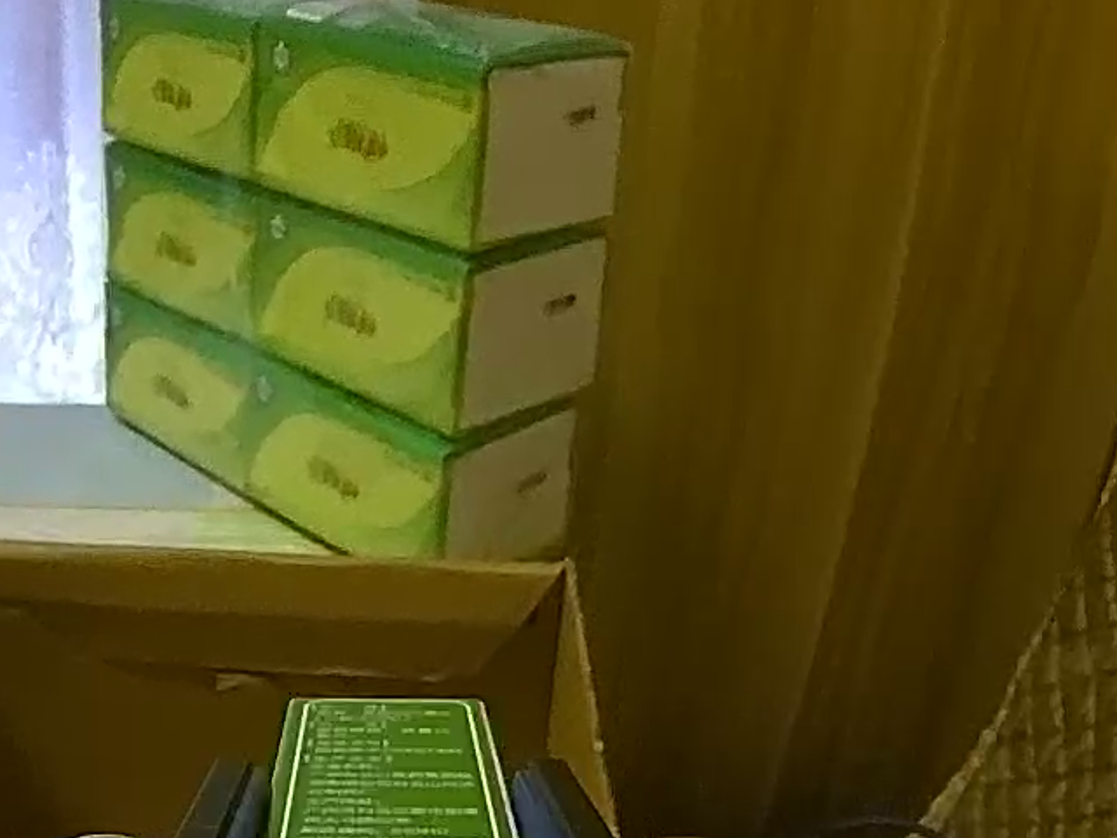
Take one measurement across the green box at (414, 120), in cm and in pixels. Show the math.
Real size ≈ 16.2 cm
Edges: (256, 92), (617, 156)
Apparent size = √((617 − 256)² + (156 − 92)²) = 367 px
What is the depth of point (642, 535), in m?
0.82
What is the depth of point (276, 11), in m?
0.55
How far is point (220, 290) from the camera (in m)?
0.64
